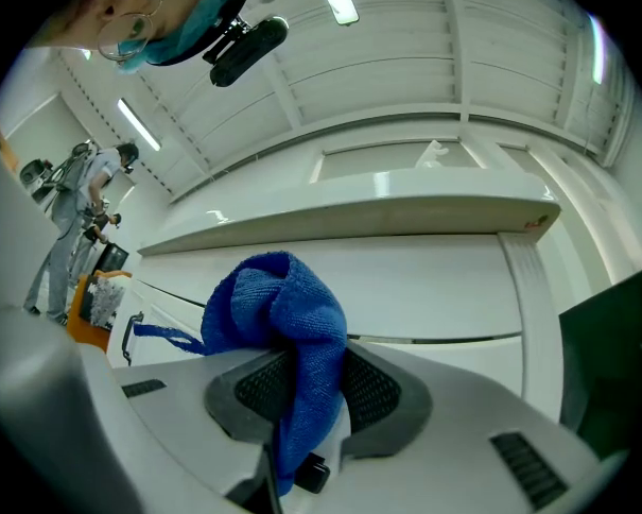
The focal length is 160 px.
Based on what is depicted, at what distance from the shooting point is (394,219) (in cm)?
13.4

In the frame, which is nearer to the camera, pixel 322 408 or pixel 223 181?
pixel 322 408

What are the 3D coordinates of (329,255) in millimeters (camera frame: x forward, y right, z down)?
(160, 9, -2)

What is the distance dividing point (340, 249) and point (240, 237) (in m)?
0.137

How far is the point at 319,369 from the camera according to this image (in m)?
0.083

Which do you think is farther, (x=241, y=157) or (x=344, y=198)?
(x=241, y=157)

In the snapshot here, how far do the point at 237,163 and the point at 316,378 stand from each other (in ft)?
9.848

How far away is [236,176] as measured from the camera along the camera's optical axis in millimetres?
2063

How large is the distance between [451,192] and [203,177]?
3.748 metres

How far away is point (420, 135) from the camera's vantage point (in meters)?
1.385

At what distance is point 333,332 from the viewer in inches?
3.38

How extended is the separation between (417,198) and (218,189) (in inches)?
105.84

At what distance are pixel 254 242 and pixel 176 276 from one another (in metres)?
0.202

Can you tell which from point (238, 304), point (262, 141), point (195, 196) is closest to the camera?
point (238, 304)

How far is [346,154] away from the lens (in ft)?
5.343

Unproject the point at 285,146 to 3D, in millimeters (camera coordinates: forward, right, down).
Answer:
(2036, -507, -1613)

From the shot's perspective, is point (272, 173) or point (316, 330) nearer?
point (316, 330)

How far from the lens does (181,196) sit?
2947mm

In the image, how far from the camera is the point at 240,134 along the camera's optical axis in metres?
1.943

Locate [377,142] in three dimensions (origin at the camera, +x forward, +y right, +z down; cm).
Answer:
(155.6, 64.1, -130.6)

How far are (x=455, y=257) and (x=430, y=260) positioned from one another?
25 mm

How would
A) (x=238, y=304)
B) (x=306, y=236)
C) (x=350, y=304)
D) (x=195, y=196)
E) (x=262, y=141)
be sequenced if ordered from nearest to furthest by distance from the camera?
1. (x=238, y=304)
2. (x=350, y=304)
3. (x=306, y=236)
4. (x=262, y=141)
5. (x=195, y=196)

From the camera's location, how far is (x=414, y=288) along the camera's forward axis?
11.7cm
